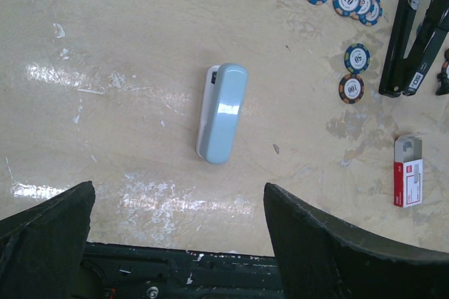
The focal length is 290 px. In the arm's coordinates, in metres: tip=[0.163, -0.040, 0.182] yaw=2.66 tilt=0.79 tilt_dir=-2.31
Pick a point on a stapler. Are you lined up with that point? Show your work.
Stapler: at (431, 6)
Where the gripper would land if lowered straight down: (144, 149)
Error right in the picture ≈ 0.344 m
Error up in the picture ≈ 0.175 m
Picture right, in the arm's axes = (cos(yaw), sin(yaw)) = (cos(2.66), sin(2.66)) = (-0.886, 0.463)
Picture up, in the arm's axes = (-sin(yaw), cos(yaw)) = (-0.463, -0.886)
Move = error right * picture right + error up * picture up = 0.344 * (-0.886, 0.463) + 0.175 * (-0.463, -0.886) = (-0.386, 0.004) m
New position = tip + move = (0.163, -0.040) + (-0.386, 0.004) = (-0.223, -0.036) m
Length of the move = sqrt((-0.386)^2 + 0.004^2) = 0.386 m
Lined up (within 0.02 m)? 0.386 >= 0.02, so no
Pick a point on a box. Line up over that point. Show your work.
Box: at (407, 143)
Where the gripper would land if lowered straight down: (144, 149)
Error right in the picture ≈ 0.373 m
Error up in the picture ≈ 0.002 m
Picture right, in the arm's axes = (cos(yaw), sin(yaw)) = (cos(2.66), sin(2.66)) = (-0.886, 0.463)
Picture up, in the arm's axes = (-sin(yaw), cos(yaw)) = (-0.463, -0.886)
Move = error right * picture right + error up * picture up = 0.373 * (-0.886, 0.463) + 0.002 * (-0.463, -0.886) = (-0.331, 0.171) m
New position = tip + move = (0.163, -0.040) + (-0.331, 0.171) = (-0.168, 0.131) m
Length of the move = sqrt((-0.331)^2 + 0.171^2) = 0.373 m
Lined up before the move (within 0.02 m)? 0.373 >= 0.02, so no
